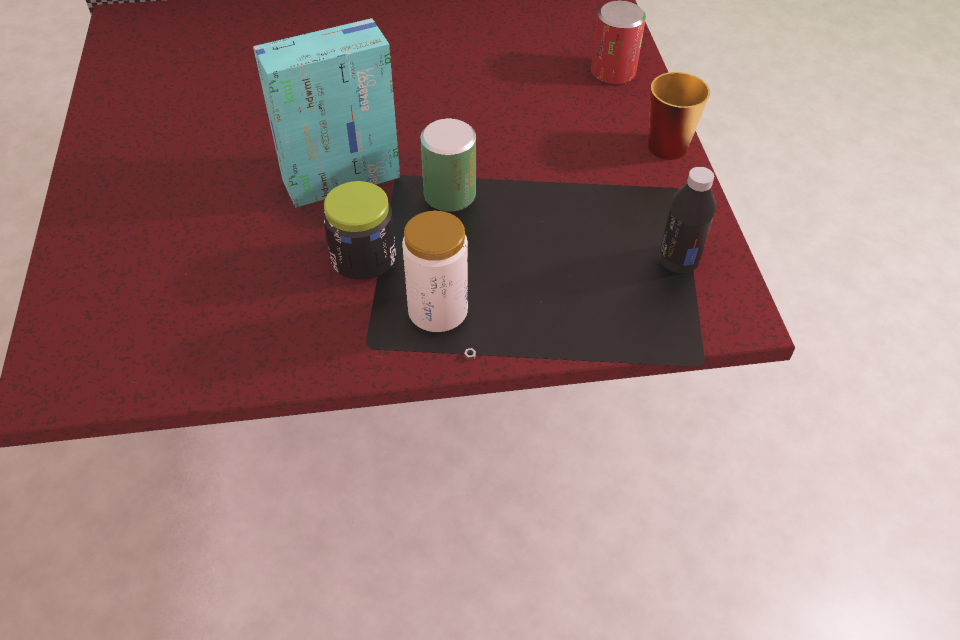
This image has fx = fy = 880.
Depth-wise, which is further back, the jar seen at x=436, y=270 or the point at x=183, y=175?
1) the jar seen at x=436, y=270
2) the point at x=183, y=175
2)
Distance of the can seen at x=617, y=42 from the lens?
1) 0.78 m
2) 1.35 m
2)
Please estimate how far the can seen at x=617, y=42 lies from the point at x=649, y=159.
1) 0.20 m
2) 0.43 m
1)
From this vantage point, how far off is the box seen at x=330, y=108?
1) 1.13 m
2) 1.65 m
1)
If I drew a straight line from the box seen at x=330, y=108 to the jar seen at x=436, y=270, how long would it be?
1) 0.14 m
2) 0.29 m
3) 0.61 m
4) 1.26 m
2)
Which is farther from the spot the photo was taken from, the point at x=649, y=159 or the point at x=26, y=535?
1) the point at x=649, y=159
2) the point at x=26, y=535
2)
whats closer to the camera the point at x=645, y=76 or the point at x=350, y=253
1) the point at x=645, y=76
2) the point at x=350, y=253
2)
